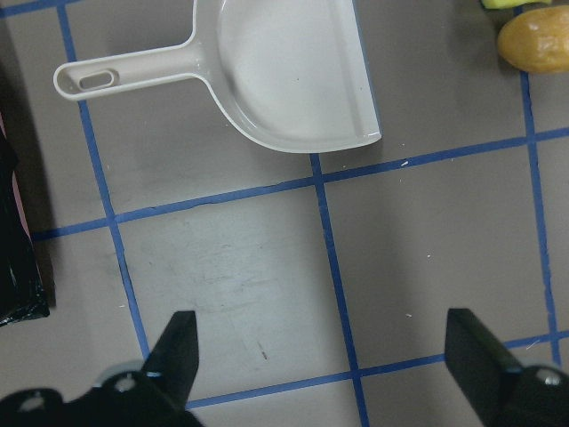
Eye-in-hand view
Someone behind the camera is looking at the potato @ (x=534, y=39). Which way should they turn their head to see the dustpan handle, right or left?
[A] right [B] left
B
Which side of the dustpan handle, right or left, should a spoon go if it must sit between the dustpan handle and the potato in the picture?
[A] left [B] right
B
